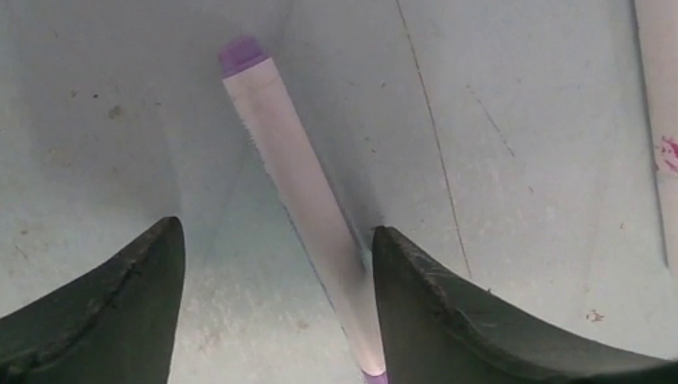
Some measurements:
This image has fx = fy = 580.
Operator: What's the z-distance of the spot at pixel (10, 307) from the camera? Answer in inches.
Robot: about 6.2 inches
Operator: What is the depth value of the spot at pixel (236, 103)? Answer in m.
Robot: about 0.139 meters
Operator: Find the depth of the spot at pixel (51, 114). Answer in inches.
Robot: about 5.6 inches
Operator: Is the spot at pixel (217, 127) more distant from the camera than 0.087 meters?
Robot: yes
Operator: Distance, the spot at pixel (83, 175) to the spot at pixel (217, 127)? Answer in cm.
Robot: about 3.9 centimeters
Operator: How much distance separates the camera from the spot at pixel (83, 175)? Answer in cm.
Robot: about 14.7 centimeters
